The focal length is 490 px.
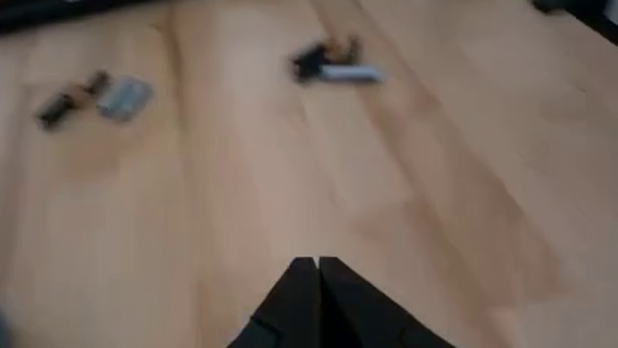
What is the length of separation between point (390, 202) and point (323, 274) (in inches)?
7.86

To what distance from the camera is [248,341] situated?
65 millimetres

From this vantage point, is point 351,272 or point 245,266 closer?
point 351,272

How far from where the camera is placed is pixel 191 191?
1.008 feet

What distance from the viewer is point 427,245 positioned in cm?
26.5

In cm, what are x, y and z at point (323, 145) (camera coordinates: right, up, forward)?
(0.9, 1.9, 32.9)

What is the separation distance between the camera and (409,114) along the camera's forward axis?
0.347m

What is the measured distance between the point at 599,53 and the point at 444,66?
0.114 metres

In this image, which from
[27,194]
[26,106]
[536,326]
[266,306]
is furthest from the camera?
[26,106]

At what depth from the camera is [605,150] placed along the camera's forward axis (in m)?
0.307

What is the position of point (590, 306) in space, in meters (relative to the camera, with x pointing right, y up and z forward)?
(0.131, -0.062, 0.233)

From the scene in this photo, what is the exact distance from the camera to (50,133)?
36.6 centimetres

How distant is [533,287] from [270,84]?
238mm

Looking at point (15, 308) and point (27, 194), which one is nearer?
point (15, 308)

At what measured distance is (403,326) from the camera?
72mm

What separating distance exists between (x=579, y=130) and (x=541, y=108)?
3.0 cm

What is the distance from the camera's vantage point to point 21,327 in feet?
0.797

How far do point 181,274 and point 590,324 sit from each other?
202 mm

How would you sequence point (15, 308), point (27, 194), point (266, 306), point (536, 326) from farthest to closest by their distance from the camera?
1. point (27, 194)
2. point (15, 308)
3. point (536, 326)
4. point (266, 306)

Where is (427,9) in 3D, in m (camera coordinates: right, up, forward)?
(0.106, 0.147, 0.452)

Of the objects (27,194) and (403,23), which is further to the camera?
(403,23)

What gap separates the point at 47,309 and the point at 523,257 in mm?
255

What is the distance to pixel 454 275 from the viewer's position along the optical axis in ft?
0.822
